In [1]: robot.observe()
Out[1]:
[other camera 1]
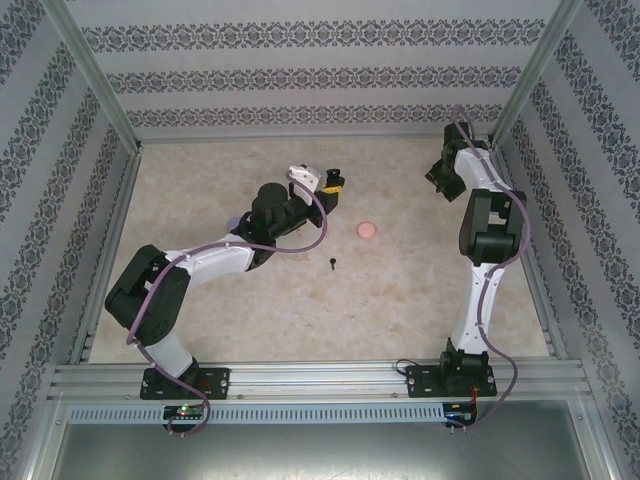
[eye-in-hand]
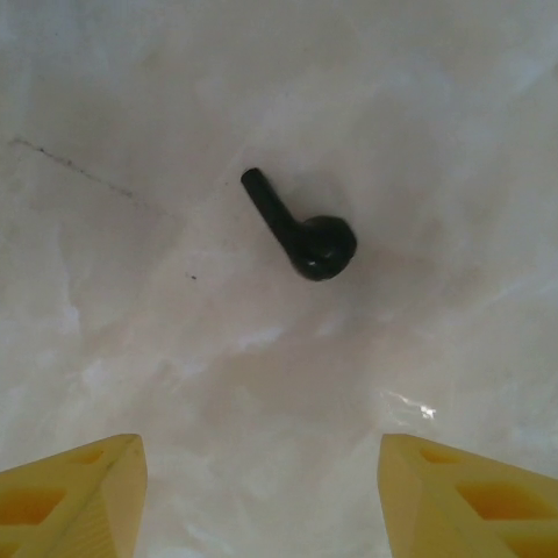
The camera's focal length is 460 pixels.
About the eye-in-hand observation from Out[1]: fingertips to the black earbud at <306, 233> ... 5.0 cm
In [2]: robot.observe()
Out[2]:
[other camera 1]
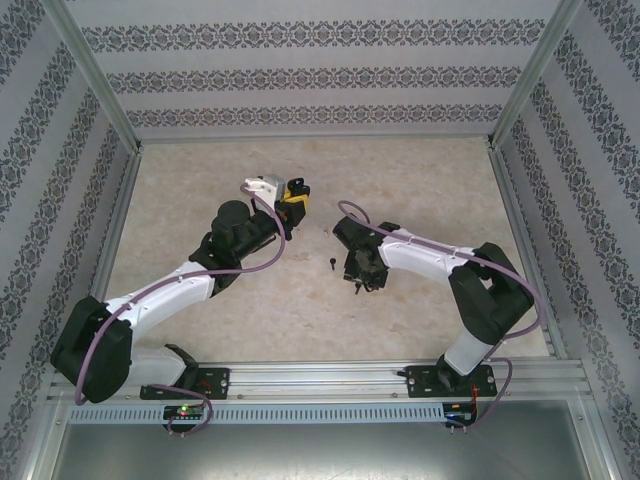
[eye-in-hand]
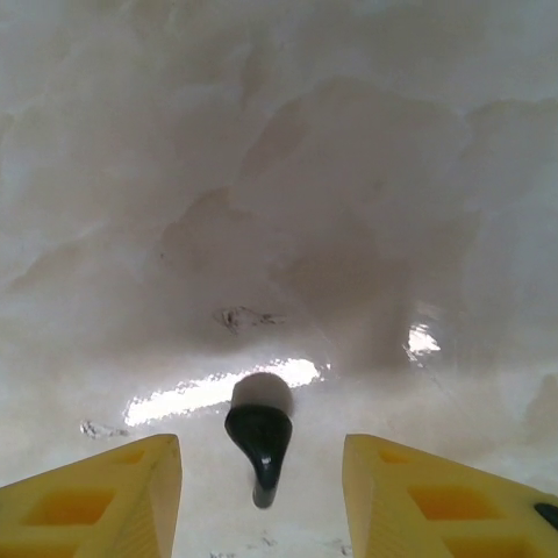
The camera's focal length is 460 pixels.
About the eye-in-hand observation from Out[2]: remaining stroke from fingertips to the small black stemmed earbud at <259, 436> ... 1.1 cm
